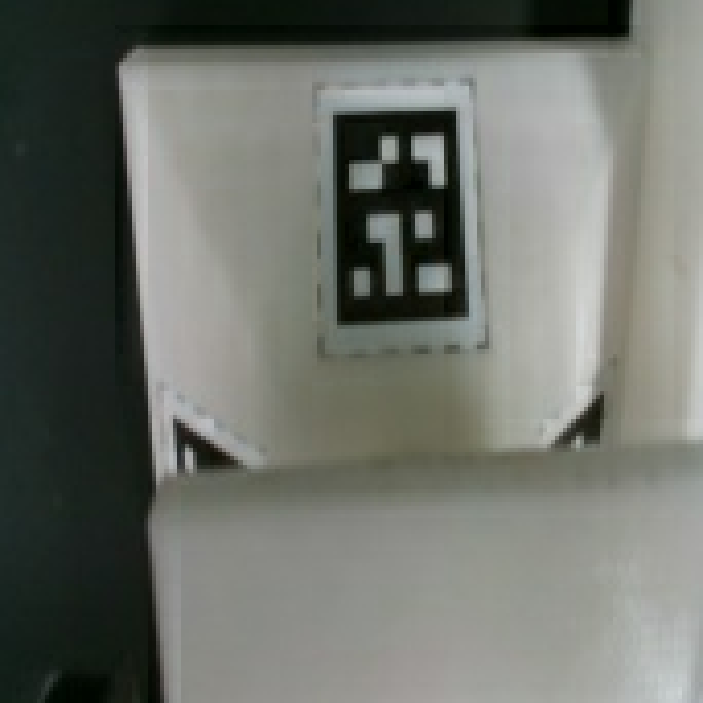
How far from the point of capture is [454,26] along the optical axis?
4.45 inches

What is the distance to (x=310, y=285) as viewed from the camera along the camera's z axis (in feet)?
0.294

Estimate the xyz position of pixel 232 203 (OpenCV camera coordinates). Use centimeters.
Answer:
(-1.6, -1.1, 9.0)

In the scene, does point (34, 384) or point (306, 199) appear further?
point (34, 384)

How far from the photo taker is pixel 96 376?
0.405ft

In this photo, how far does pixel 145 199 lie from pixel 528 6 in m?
0.066

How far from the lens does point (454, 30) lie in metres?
0.113

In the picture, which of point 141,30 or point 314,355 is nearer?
point 314,355

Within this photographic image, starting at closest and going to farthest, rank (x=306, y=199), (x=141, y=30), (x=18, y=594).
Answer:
(x=306, y=199)
(x=141, y=30)
(x=18, y=594)

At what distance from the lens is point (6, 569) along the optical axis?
0.429ft

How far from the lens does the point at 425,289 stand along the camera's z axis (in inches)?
3.53

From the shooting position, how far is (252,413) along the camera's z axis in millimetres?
92

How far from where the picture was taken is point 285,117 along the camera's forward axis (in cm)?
8.8

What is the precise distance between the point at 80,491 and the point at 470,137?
84mm

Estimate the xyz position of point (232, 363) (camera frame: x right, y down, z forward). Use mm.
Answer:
(-17, 1, 92)

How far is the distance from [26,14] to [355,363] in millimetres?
66

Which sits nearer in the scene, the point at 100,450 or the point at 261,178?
the point at 261,178

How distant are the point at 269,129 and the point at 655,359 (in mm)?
64

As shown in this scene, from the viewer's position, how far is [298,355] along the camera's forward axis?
91mm

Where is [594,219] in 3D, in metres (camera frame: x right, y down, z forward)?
(0.040, -0.012, 0.105)

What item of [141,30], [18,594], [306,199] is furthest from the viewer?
[18,594]

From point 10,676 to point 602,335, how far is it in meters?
0.120
